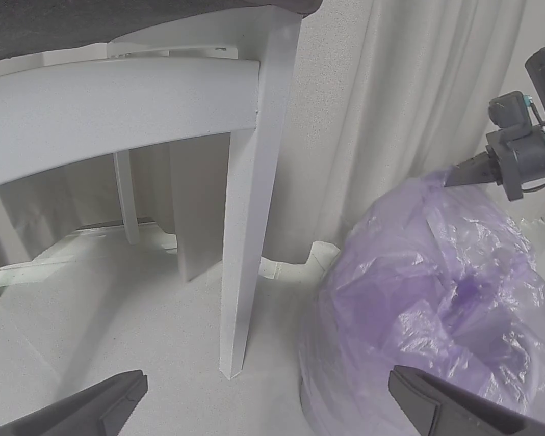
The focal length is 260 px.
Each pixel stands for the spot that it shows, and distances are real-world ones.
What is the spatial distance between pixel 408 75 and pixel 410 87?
0.02m

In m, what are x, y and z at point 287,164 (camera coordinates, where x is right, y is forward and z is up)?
(0.026, 0.445, 0.090)

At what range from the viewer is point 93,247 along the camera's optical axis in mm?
520

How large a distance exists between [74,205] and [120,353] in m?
0.34

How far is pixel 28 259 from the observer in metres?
0.40

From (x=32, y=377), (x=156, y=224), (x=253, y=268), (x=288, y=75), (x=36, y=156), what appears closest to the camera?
(x=36, y=156)

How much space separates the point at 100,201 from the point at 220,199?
0.28 metres

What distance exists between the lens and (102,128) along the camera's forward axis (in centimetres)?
9.7

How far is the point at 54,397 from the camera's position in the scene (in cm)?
25.3

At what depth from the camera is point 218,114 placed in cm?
13.5

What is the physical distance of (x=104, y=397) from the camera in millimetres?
60

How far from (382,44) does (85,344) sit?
698 mm

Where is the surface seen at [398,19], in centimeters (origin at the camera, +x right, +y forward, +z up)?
(20.9, 35.5, 33.1)

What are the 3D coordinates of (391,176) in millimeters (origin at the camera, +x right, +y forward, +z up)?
(237, 501, 85)

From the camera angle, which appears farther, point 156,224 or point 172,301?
point 156,224

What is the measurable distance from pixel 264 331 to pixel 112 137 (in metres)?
0.40

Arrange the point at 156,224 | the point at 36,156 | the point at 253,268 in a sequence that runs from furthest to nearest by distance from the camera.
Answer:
the point at 156,224 > the point at 253,268 > the point at 36,156

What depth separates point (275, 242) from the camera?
0.53 metres

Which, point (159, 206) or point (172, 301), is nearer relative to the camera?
point (172, 301)

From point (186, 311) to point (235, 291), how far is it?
25.2cm

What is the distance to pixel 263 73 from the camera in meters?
0.14

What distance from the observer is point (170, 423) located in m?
0.27

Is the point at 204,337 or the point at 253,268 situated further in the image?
the point at 204,337
